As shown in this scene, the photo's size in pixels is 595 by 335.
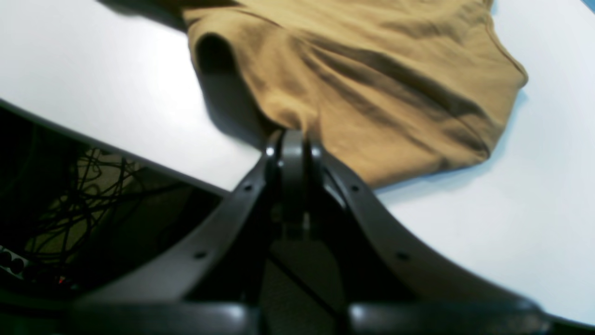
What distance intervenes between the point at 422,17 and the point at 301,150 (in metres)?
0.212

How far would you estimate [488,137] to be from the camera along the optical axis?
171mm

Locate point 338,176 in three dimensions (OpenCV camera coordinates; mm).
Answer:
(14, 3, 88)

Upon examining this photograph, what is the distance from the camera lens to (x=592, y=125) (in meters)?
0.230

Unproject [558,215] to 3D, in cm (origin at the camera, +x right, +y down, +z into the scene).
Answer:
(18.2, 3.3, 17.5)

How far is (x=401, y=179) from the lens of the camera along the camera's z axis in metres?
0.148

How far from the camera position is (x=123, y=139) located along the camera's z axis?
0.129 meters

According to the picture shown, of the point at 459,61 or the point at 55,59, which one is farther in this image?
the point at 459,61

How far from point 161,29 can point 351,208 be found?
0.558 ft

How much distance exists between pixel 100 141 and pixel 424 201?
0.587 feet

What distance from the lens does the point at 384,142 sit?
0.146 metres

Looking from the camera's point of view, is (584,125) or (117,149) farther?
(584,125)

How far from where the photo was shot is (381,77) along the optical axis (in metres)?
0.169

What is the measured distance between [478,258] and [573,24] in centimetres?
37.4

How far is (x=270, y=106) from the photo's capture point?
0.428 feet

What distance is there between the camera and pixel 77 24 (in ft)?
0.491

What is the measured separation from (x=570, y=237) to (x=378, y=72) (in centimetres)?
17.2

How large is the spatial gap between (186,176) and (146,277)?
8.7 centimetres

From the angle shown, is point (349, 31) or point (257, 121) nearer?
point (257, 121)

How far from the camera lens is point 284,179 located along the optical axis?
9.4cm

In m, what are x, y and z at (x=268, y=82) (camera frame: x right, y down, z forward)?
(-0.016, -0.046, 0.138)
